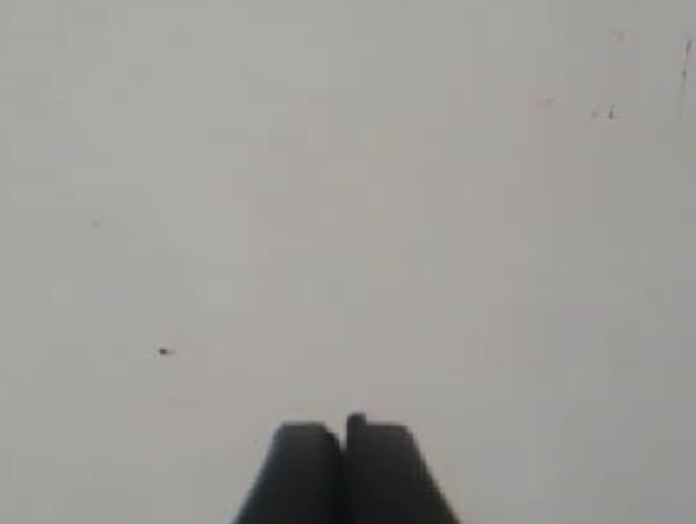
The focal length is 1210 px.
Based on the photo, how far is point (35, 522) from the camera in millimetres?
261

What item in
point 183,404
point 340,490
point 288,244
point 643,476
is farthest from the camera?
point 288,244

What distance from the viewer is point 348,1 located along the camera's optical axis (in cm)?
38.6

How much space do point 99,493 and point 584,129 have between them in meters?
0.163

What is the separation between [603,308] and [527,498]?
55mm

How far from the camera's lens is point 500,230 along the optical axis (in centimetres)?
31.1

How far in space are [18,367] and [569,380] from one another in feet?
0.425

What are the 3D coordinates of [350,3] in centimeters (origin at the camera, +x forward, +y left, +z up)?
(38.4, -0.1, 8.3)

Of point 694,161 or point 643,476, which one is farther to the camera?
point 694,161

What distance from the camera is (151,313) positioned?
0.984ft

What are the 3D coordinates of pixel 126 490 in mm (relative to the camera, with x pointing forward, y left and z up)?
(265, 48, -49)

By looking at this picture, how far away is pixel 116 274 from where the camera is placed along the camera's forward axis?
310 mm

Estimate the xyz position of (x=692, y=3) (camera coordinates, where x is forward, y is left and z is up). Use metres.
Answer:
(0.369, -0.105, 0.079)

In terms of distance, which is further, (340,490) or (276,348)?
(276,348)

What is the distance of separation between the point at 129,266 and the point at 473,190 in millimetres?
92

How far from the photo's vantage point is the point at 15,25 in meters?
0.391

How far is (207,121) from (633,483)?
0.527ft

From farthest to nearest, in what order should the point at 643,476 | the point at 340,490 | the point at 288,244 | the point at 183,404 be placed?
1. the point at 288,244
2. the point at 183,404
3. the point at 643,476
4. the point at 340,490

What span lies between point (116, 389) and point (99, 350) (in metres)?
0.013

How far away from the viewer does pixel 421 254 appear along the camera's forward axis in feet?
1.006

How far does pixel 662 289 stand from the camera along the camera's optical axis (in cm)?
29.3

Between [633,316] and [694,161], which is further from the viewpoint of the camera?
[694,161]

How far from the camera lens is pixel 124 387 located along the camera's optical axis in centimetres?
28.4
